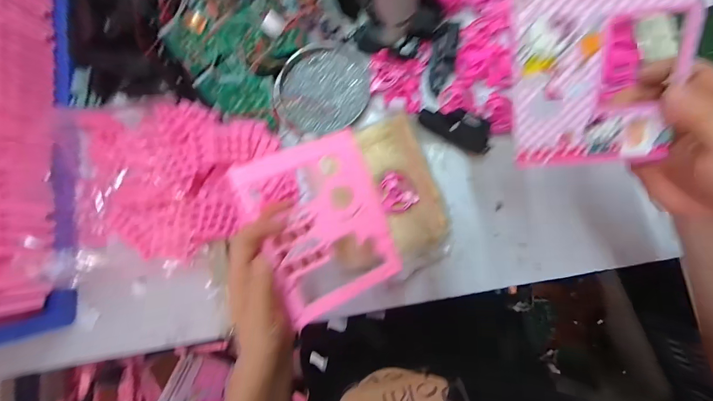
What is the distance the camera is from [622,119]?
0.217 m

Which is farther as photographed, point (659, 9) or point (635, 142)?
point (635, 142)

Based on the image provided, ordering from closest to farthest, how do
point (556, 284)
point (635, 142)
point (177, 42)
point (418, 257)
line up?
1. point (635, 142)
2. point (418, 257)
3. point (177, 42)
4. point (556, 284)

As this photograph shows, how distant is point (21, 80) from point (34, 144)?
3.63 inches

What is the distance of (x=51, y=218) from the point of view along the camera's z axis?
460mm

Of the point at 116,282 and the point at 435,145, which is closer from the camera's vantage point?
the point at 435,145

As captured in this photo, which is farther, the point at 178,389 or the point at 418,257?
the point at 178,389

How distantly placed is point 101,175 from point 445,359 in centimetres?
58.8

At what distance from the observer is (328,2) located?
0.436 metres

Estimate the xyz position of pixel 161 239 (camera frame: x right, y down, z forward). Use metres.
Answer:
(-0.270, 0.054, 0.424)

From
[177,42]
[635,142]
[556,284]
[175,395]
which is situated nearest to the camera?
[635,142]

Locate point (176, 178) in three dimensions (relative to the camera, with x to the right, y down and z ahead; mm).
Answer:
(-234, -28, 397)

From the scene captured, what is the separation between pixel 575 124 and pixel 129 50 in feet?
1.886

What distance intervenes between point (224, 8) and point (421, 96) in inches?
11.84

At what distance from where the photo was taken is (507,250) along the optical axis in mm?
405

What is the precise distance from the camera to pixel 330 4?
17.24 inches

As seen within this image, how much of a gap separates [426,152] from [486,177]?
0.282 ft

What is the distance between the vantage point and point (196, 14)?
435 mm

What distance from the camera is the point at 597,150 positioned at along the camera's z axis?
8.85 inches

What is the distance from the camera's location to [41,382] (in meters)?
0.797

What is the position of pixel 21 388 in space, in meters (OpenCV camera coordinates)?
(-0.838, 0.471, 0.766)

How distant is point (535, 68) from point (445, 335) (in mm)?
345

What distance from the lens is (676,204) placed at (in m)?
0.243
